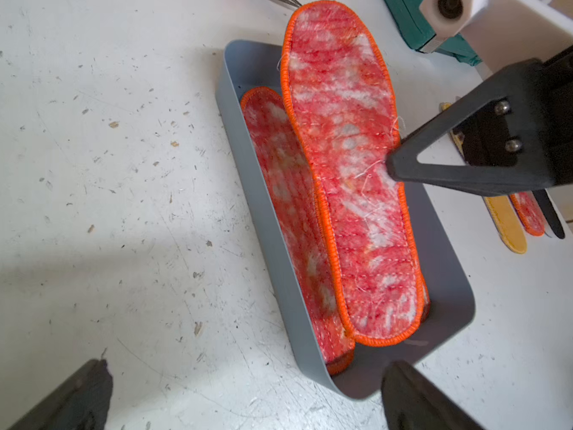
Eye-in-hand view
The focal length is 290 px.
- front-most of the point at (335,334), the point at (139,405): the point at (139,405)
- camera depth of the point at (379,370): 0.21 meters
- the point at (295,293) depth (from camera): 0.19 meters
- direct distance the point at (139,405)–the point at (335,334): 0.14 meters
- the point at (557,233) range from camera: 0.53 meters
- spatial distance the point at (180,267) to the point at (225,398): 0.08 meters
